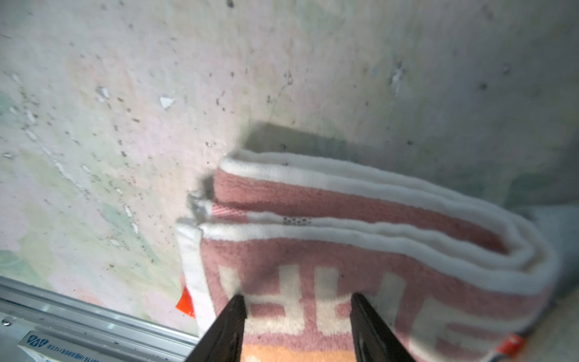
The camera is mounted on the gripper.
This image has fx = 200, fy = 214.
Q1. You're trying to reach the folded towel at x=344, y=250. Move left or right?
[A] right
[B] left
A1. A

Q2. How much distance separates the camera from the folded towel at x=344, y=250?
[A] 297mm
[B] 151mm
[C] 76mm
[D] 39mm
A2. C

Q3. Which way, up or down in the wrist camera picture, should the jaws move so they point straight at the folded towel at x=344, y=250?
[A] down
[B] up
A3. B

